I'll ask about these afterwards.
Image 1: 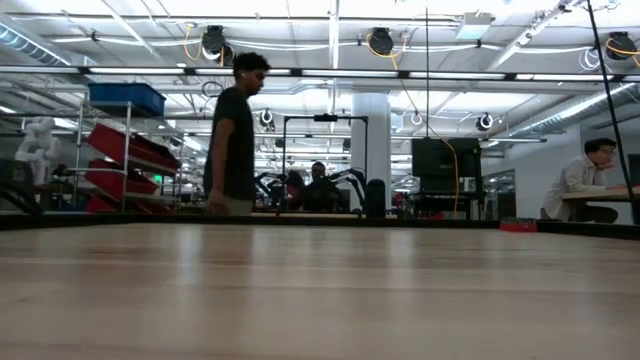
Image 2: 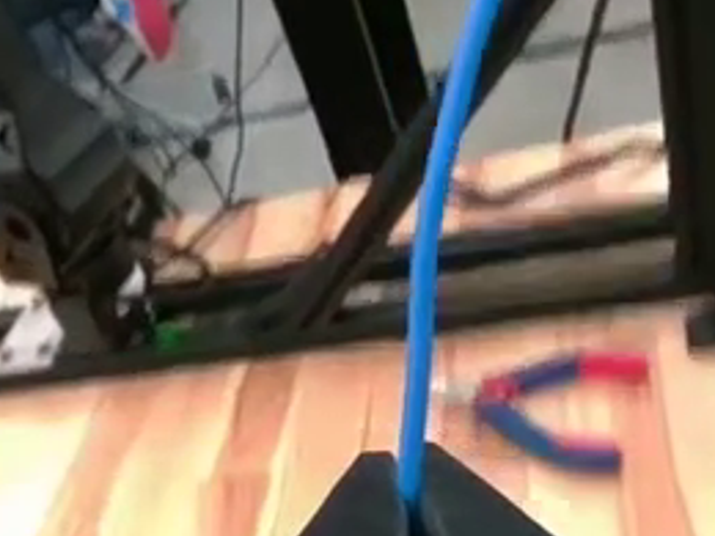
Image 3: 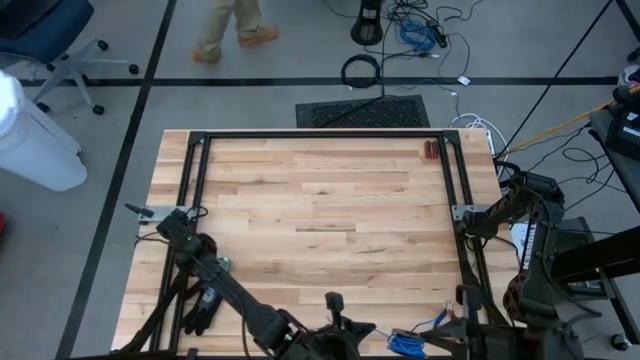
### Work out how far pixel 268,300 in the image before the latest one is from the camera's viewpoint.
Around 20.5 inches

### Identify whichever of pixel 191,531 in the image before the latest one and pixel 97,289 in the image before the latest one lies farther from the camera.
Pixel 97,289 in the image before the latest one

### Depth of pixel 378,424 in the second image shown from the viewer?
Around 18.1 inches

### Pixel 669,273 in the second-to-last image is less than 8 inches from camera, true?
Nope

